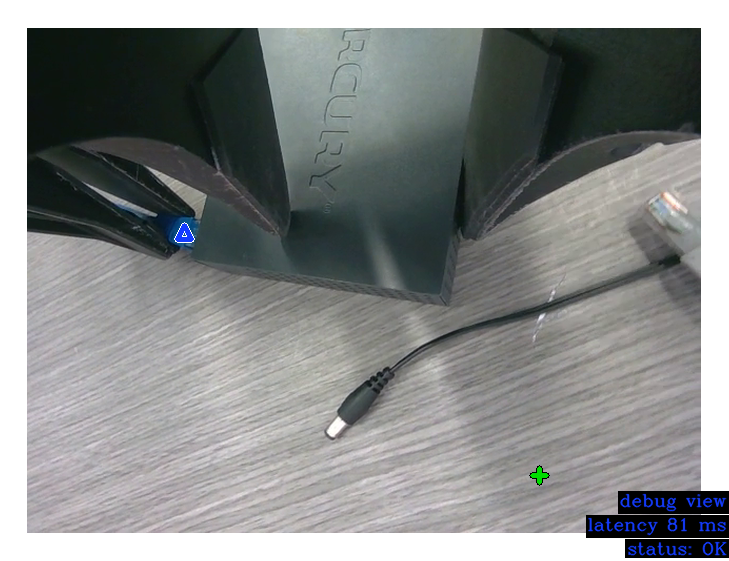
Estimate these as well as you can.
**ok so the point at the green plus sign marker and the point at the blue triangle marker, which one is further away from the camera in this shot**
The point at the blue triangle marker, it's more distant.

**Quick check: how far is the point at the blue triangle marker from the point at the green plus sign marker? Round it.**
Roughly 16 cm.

